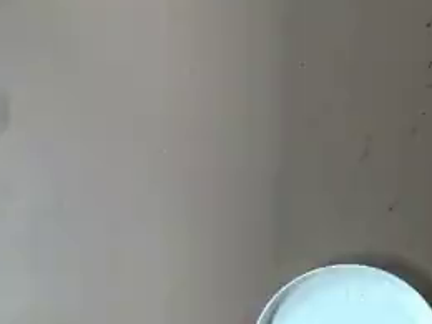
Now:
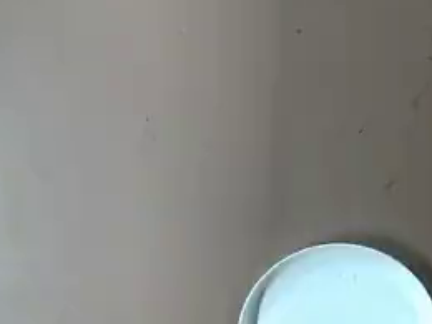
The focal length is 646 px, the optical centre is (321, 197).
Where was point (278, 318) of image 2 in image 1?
out of view
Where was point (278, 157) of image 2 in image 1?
[285, 183]
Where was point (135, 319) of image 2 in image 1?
out of view
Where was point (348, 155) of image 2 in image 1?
[351, 180]
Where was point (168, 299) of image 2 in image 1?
[183, 323]
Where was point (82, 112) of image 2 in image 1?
[99, 146]
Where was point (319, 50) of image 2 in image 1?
[321, 82]
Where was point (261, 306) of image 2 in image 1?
out of view
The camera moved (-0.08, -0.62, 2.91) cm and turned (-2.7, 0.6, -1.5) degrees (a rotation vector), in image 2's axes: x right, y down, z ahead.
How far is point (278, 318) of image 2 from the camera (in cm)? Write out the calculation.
Same point in image 1: out of view, so can't triangulate
Estimated depth ≈ 59.1 cm
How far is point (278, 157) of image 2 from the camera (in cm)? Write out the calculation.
Same point in image 1: (285, 183)
Lens distortion: small
Without the rotation = (285, 183) rotated by (2.7, -0.6, 1.5) degrees = (279, 151)
Parallax in y = 151 − 157 = -6 px, too small to triangulate
Estimated depth ≈ 57.6 cm
